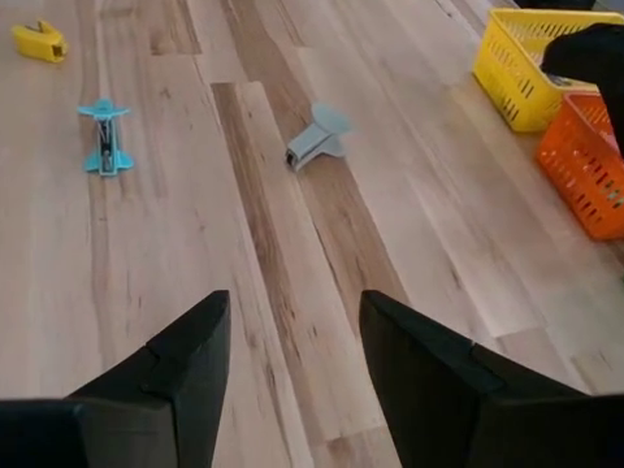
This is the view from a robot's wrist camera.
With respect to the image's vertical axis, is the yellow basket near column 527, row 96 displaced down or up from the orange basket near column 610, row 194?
Up.
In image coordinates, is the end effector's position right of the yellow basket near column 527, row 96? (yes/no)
No.
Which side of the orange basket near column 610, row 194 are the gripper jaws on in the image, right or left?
Left.
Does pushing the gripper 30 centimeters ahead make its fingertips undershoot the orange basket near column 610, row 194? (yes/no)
No.
